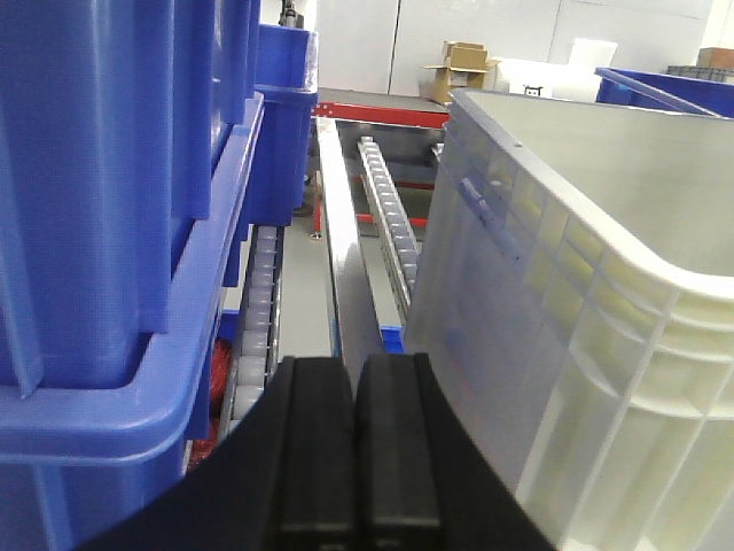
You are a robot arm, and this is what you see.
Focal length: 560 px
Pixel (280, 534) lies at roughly 72 mm from the camera.
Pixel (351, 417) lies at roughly 97 mm from the camera.
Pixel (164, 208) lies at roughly 194 mm from the camera.
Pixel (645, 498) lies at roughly 223 mm from the camera.
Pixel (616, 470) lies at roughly 219 mm from the camera.
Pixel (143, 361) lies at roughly 192 mm from the camera.
